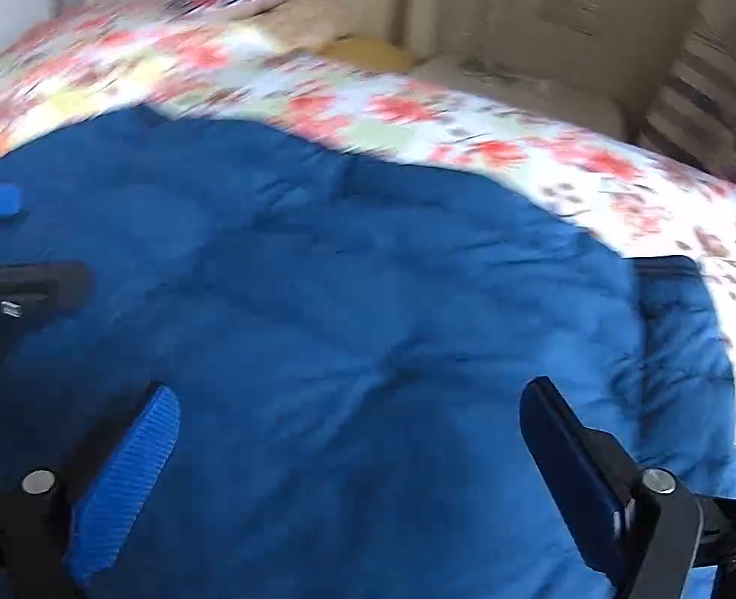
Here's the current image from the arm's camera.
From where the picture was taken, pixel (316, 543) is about 126 millimetres away.
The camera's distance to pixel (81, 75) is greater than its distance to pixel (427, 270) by 222 millimetres.
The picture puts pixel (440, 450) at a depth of 142 millimetres.
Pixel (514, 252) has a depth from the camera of 199 millimetres.
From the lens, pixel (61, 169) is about 248 millimetres away.
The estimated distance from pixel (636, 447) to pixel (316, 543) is 122 millimetres.
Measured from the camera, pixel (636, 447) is 151 millimetres away.
